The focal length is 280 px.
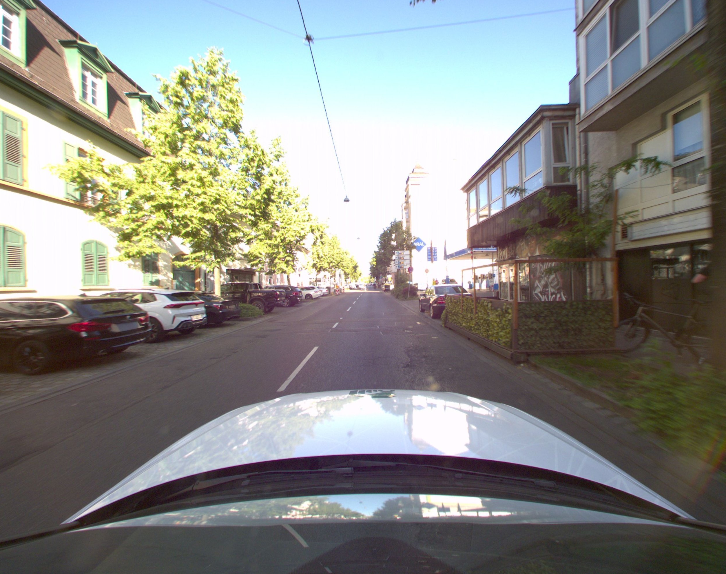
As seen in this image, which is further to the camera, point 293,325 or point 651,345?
point 293,325

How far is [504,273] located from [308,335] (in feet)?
40.8

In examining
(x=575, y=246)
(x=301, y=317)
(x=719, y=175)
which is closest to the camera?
(x=719, y=175)

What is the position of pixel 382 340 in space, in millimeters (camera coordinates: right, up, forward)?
(531, -1428, 7646)

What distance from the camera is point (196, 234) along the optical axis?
44.5ft

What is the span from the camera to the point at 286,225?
23211 mm

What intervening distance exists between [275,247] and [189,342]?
60.8 ft

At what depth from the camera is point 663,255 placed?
8.67 meters

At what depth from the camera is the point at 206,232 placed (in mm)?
13901

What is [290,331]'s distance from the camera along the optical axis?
31.6 feet

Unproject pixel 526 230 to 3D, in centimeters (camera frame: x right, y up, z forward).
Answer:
(556, 190, 940)

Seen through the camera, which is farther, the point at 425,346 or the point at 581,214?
the point at 581,214

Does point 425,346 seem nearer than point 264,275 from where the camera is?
Yes

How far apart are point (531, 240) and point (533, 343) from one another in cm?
925

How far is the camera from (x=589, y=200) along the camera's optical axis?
8.93 metres

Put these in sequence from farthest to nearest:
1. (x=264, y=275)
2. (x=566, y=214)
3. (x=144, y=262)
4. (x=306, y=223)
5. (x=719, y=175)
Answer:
(x=264, y=275) > (x=306, y=223) > (x=144, y=262) > (x=566, y=214) > (x=719, y=175)

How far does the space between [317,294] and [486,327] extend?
24.2m

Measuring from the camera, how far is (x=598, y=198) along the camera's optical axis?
8.72m

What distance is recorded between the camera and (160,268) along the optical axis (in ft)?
55.6

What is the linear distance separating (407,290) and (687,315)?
67.4 ft

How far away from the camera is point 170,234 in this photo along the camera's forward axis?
14.4 m

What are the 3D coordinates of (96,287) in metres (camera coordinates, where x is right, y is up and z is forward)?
(-12.00, -0.01, 12.90)

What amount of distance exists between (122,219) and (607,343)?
1699 cm
